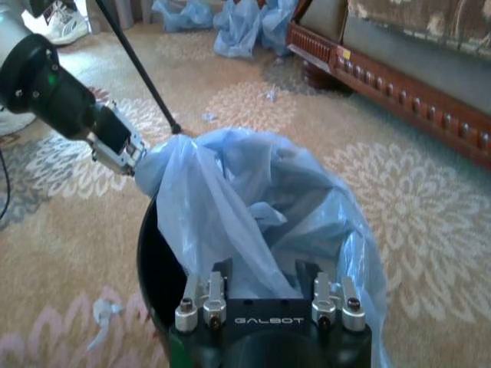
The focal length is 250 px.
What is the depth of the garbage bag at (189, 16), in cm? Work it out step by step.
Actual size ≈ 28.1 cm
Edges: (163, 16), (212, 16)
Size in the image = 212 - 163 = 49 px
Depth = focal length * actual size / size in the image = 250 * 28.1 / 49 = 143.4 cm
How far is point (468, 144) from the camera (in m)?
0.575
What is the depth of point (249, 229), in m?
0.221
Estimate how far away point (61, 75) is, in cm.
25.7
